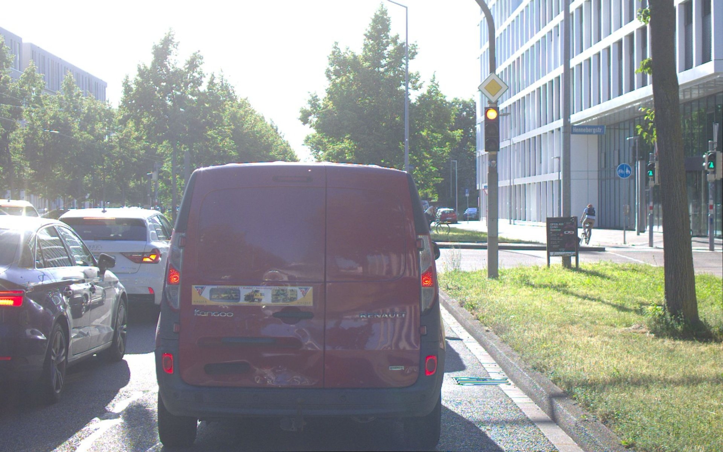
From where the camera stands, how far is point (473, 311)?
57.2 ft

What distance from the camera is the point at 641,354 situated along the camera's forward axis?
12.0 meters

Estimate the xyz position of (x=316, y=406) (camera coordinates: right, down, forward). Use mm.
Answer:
(-246, 1051, 7371)

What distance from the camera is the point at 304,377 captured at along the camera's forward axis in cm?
748

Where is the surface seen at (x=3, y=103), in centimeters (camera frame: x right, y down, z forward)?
(-1987, -653, 7212)

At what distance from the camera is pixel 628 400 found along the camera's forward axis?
30.3ft

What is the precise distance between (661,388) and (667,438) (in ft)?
6.93

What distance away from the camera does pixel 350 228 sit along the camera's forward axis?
750 centimetres

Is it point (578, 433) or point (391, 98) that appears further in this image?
point (391, 98)

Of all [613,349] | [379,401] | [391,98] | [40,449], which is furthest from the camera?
[391,98]

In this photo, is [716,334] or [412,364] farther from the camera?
[716,334]

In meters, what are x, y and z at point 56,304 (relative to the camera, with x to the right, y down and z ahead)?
(-2.22, 0.61, 9.46)

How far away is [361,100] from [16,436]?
60.9m

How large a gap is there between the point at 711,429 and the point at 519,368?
12.8 feet

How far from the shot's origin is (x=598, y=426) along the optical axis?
27.7ft

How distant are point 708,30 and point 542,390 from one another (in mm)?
44072

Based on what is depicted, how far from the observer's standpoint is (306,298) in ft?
24.5

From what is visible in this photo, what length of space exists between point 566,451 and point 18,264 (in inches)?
163

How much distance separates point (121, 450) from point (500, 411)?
313 cm

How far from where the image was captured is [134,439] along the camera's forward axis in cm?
843

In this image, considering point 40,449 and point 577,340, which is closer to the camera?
point 40,449

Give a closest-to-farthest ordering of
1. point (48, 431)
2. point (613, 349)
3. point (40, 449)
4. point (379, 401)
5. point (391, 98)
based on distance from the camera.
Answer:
point (379, 401) < point (40, 449) < point (48, 431) < point (613, 349) < point (391, 98)

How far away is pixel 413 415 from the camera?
24.4ft
